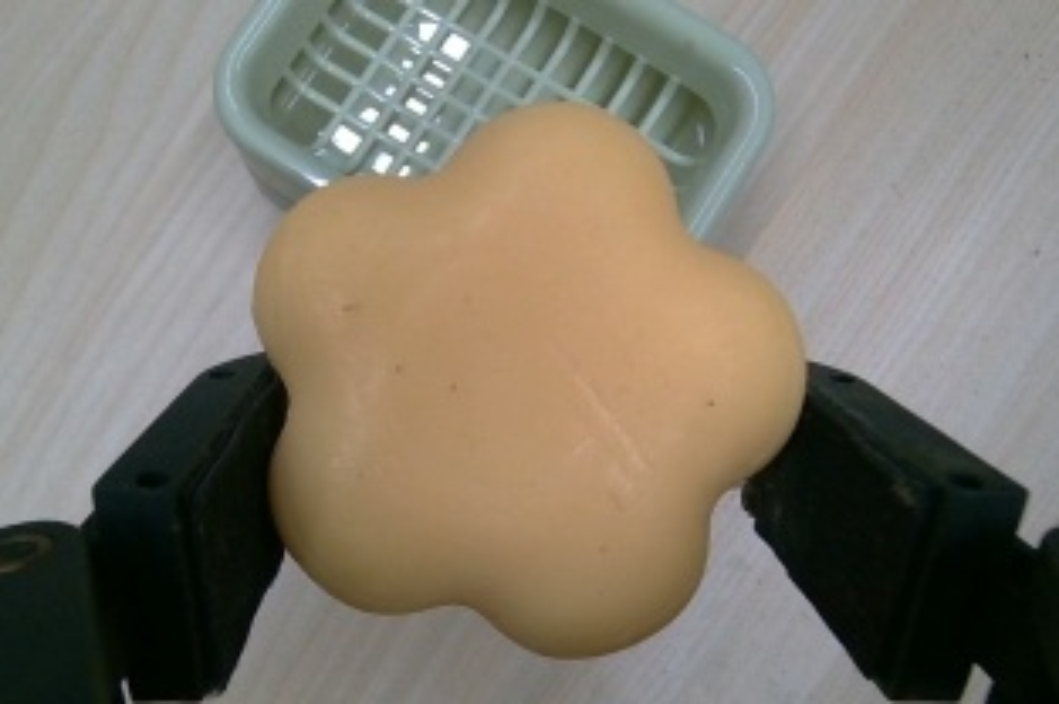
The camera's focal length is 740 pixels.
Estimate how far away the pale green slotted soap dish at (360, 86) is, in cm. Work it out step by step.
Physical span ~ 13.1 cm
Opposite edges: (217, 84), (770, 124)
Span in pixels = sqrt((770 - 217)**2 + (124 - 84)**2) = 554 px
Distance from the camera = focal length * physical span / span in pixels = 740 * 13.1 / 554 = 17.5 cm
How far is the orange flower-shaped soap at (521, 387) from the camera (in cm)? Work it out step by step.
Physical span ~ 5.5 cm
Opposite edges: (436, 175), (624, 643)
Span in pixels = sqrt((624 - 436)**2 + (643 - 175)**2) = 504 px
Distance from the camera = focal length * physical span / span in pixels = 740 * 5.5 / 504 = 8.1 cm
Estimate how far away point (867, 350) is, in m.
0.196
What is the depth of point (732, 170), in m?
0.172
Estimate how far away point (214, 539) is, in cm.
7.2
